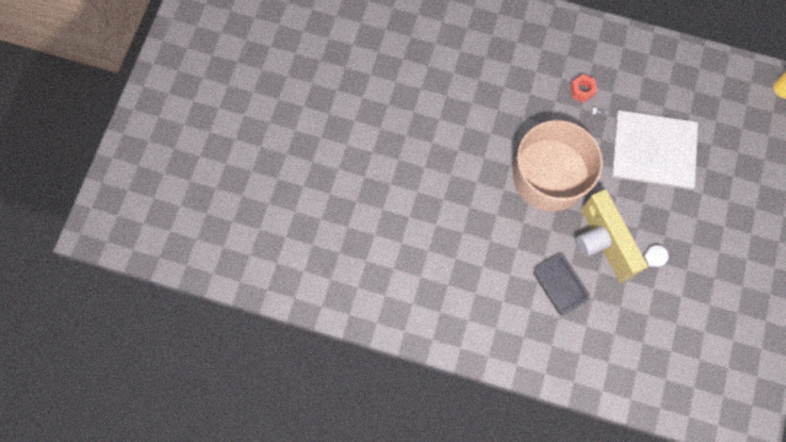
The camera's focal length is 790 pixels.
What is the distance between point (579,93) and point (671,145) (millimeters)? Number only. 149
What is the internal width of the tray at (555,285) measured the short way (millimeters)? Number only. 38
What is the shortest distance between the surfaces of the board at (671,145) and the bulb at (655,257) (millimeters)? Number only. 95
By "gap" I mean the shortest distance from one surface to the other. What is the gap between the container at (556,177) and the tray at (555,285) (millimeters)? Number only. 64
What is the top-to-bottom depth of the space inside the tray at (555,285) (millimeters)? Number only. 8
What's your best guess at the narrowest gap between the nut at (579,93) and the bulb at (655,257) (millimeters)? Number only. 232
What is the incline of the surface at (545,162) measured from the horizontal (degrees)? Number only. 0
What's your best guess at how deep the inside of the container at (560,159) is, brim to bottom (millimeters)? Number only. 58
